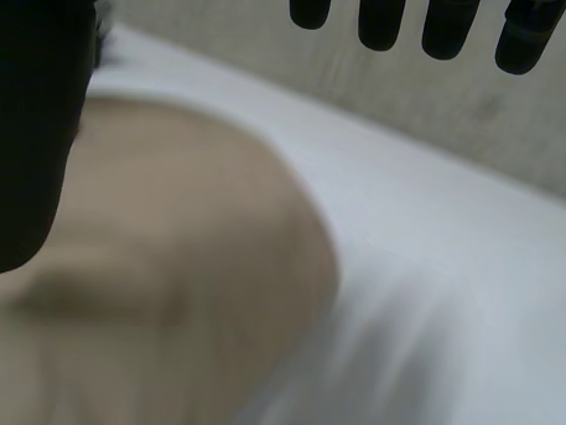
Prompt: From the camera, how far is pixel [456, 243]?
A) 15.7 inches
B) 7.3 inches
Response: A

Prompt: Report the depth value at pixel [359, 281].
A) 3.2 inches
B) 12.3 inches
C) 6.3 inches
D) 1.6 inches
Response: B

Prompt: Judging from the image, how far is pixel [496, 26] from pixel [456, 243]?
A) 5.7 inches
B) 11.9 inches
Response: B

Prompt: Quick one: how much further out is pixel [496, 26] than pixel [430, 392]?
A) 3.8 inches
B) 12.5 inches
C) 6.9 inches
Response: B

